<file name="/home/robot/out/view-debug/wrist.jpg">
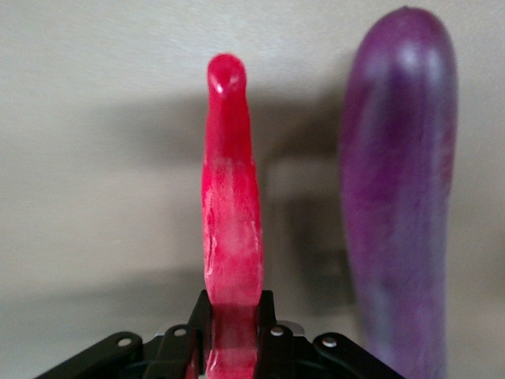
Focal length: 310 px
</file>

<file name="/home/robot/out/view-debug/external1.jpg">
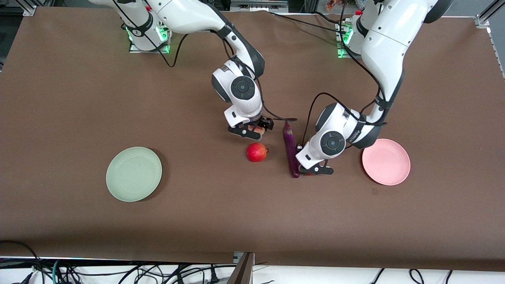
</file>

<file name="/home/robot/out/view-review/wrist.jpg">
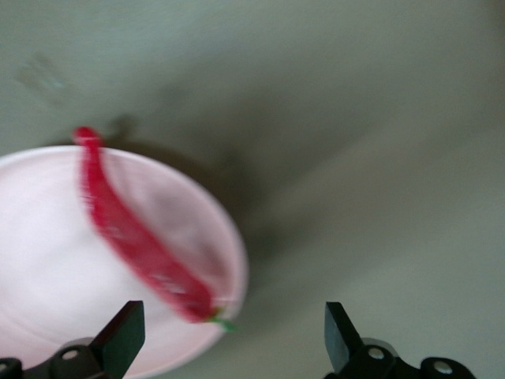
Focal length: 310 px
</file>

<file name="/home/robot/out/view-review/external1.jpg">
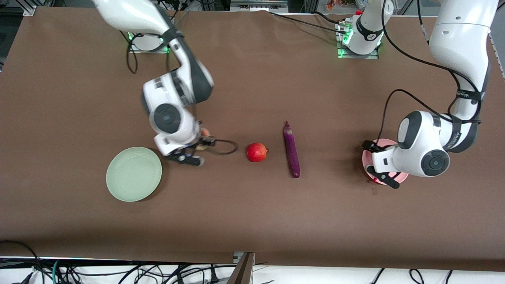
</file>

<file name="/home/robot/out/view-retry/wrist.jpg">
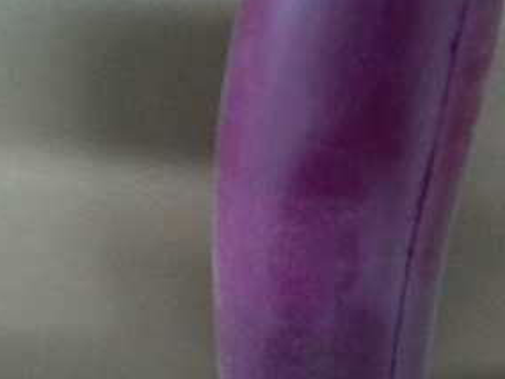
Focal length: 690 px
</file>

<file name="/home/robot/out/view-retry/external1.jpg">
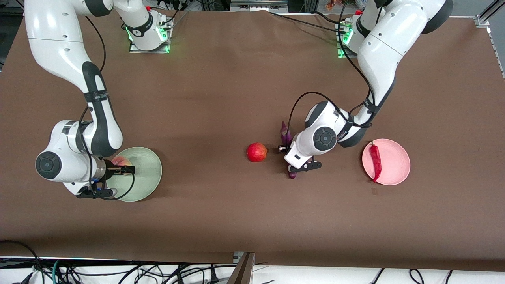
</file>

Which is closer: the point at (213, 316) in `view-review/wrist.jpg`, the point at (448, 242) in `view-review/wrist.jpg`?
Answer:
The point at (213, 316) in `view-review/wrist.jpg`.
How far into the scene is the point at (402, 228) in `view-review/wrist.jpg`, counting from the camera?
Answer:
~0.271 m.
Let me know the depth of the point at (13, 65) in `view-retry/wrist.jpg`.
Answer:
~0.136 m.
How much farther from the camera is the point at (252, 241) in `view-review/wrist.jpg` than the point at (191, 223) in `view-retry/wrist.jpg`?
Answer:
0.104 m.
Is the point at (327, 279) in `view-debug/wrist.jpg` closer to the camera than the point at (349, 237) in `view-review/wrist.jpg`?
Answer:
Yes.
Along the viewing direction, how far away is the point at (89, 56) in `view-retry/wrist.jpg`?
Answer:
~0.136 m.
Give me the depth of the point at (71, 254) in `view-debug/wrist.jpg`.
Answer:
~0.158 m.
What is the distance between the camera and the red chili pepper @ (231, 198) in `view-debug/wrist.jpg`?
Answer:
~0.110 m.
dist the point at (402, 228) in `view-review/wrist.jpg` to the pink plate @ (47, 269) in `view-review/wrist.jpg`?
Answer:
~0.289 m.
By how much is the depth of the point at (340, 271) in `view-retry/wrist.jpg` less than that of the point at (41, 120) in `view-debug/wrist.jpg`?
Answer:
0.033 m.
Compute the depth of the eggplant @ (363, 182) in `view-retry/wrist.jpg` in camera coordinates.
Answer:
~0.097 m.
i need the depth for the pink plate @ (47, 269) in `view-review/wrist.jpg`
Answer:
~0.223 m.
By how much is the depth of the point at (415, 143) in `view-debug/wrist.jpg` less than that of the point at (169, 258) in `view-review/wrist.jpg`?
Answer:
0.103 m.
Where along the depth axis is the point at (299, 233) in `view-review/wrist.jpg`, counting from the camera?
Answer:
~0.255 m.
